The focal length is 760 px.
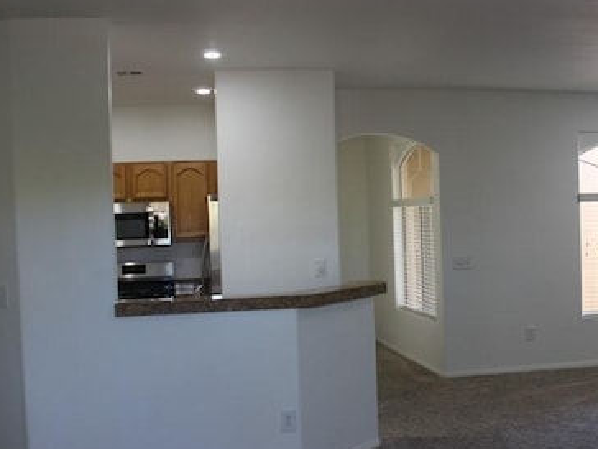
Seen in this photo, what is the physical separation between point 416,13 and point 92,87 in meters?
1.74

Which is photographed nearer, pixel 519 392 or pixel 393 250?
pixel 519 392

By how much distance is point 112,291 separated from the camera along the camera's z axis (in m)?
4.10

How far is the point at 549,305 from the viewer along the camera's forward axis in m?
6.78

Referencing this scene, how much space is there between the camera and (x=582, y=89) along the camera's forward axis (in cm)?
667

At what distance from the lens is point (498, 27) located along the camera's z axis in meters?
4.33

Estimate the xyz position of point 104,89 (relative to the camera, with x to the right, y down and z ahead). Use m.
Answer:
(-1.01, -0.70, 4.10)

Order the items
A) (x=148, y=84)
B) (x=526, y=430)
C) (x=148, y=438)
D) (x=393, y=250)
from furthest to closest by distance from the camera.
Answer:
1. (x=393, y=250)
2. (x=148, y=84)
3. (x=526, y=430)
4. (x=148, y=438)

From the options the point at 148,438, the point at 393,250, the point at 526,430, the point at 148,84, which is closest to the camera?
the point at 148,438

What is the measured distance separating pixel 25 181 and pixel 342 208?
5332mm

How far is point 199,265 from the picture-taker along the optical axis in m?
7.12

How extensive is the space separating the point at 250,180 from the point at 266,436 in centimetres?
206

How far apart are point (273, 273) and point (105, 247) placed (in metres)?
1.71

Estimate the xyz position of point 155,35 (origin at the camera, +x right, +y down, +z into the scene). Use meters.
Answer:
(-0.81, -1.07, 4.43)

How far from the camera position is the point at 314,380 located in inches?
167

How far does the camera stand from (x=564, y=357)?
680cm

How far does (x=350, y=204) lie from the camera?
9.04m

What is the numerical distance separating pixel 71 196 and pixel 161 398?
117cm

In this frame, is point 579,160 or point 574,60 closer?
point 574,60

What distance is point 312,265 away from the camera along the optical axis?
5.59 meters

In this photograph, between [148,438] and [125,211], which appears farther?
[125,211]

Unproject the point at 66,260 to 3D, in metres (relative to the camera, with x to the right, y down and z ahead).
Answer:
(-1.21, 0.19, 4.07)

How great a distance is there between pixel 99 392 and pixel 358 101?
340 centimetres
